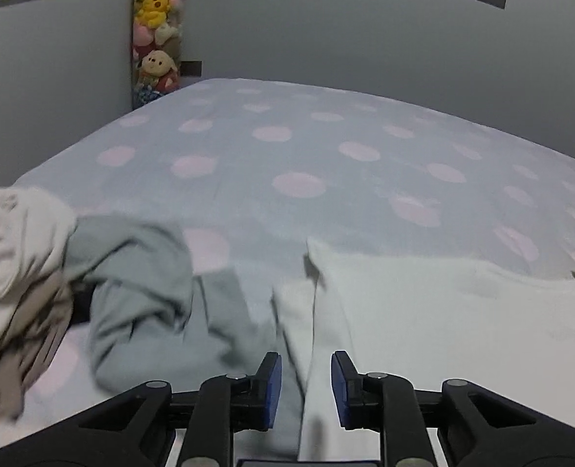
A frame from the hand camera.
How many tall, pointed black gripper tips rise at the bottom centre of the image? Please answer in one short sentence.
There are two tall, pointed black gripper tips.

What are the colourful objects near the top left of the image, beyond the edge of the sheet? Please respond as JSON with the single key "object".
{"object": "plush toys"}

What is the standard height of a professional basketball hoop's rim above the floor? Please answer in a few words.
10 feet (about 3.05 metres)

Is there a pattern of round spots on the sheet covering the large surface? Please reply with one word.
Yes

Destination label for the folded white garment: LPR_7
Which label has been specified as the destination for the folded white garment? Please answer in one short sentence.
The specified destination label is LPR_7.

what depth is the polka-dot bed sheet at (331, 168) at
51.2 cm

